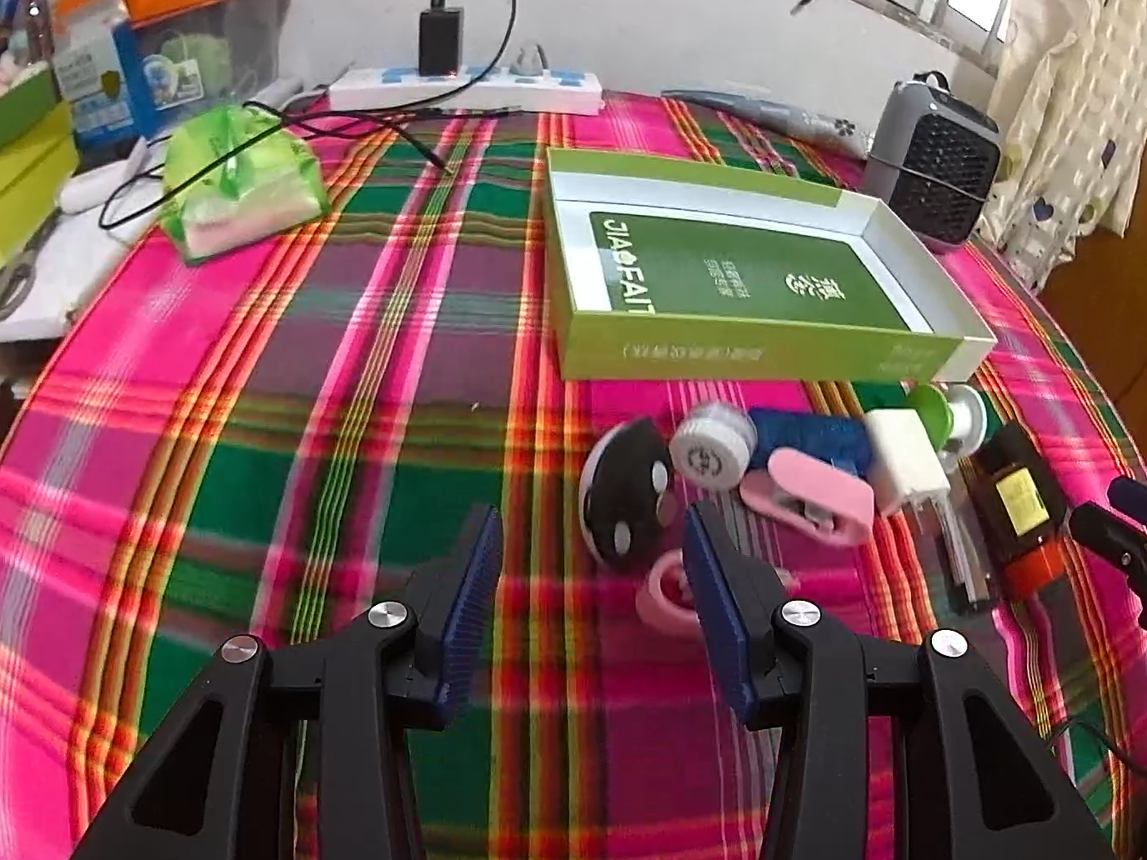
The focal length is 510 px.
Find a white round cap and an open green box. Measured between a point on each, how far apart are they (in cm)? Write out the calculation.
White round cap: pixel (710, 455), depth ≈ 16.2 cm
Open green box: pixel (750, 272), depth ≈ 27.0 cm
Offset across the image ≈ 9.9 cm
Depth offset = 27.0 − 16.2 = 10.8 cm
Distance = √(offset across the image² + depth offset²) = √(9.9² + 10.8²) = 14.7 cm
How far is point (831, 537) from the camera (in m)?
0.16
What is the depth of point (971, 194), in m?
0.30
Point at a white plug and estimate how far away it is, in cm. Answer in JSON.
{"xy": [906, 461], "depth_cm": 17.1}
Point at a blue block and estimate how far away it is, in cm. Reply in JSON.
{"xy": [817, 438], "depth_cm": 17.9}
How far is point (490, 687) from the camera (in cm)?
12.1
